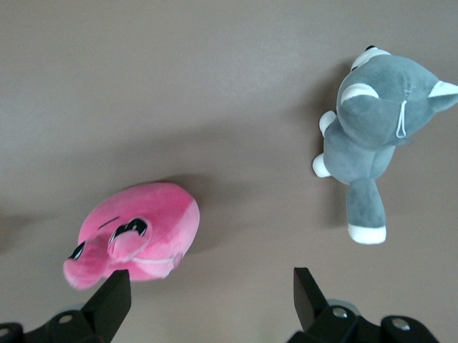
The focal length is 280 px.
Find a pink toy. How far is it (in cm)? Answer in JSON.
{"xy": [140, 231], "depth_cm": 32.6}
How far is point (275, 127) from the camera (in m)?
0.468
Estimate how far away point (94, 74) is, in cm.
44.2
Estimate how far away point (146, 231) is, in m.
0.334
